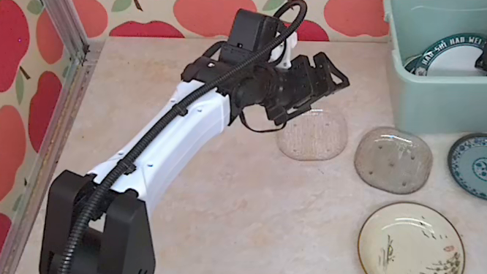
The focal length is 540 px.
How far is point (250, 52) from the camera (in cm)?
69.2
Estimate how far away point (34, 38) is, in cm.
109.8
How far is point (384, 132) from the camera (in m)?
1.06
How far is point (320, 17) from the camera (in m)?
1.22
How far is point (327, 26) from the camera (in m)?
1.24
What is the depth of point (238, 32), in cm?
69.7
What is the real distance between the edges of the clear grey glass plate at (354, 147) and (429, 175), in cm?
15.0
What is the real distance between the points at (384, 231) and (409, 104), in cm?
23.9
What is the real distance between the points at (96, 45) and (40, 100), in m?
0.22
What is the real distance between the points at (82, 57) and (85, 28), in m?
0.07
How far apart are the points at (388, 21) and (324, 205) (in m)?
0.37
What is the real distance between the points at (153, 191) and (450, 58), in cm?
79.9
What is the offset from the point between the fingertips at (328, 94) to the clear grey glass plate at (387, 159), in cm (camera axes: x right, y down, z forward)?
12.3, 12.7, 17.4
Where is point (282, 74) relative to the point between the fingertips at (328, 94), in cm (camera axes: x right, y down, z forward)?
-7.1, -2.9, -10.4
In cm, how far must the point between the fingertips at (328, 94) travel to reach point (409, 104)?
20.7
